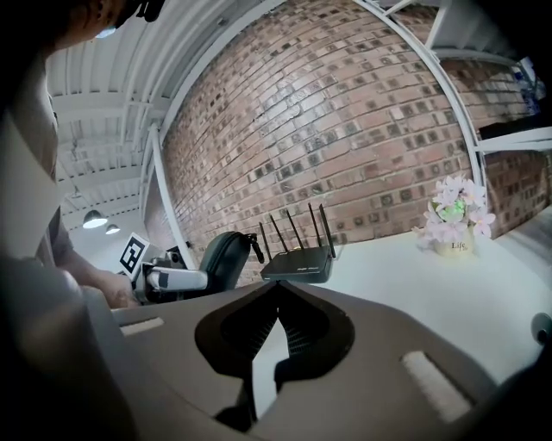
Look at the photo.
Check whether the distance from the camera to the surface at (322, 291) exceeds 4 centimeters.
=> Yes.
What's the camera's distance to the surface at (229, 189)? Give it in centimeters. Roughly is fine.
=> Roughly 79 centimeters.
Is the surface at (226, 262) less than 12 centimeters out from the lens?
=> No.
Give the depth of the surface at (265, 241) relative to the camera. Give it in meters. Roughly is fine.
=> 0.56 meters from the camera.
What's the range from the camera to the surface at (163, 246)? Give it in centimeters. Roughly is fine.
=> I'd say 240 centimeters.
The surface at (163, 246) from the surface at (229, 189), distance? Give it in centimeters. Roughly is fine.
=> approx 299 centimeters
